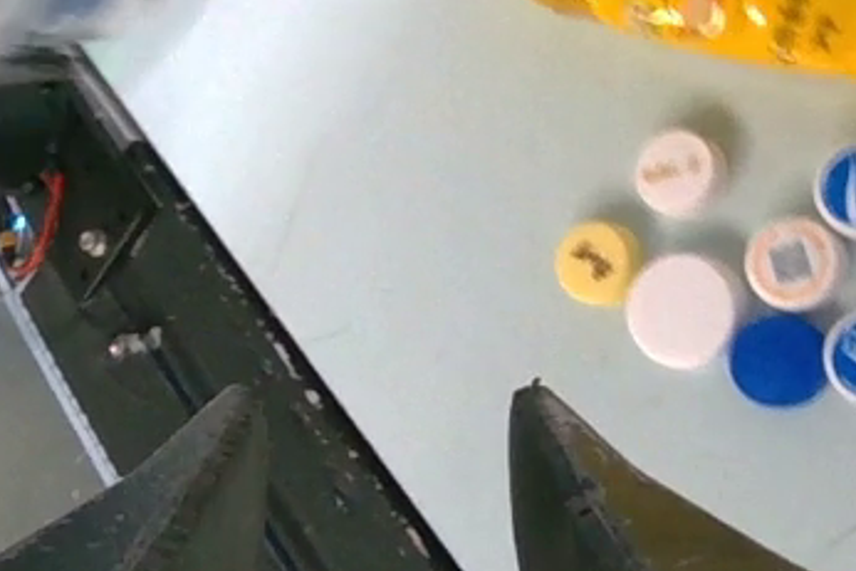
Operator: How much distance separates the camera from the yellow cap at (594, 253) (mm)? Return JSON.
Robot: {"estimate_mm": 379}
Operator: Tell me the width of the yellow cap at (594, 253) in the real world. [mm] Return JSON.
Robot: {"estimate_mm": 30}
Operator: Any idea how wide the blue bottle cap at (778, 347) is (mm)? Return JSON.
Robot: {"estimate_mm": 29}
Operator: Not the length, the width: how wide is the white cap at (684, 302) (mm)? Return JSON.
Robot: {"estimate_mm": 37}
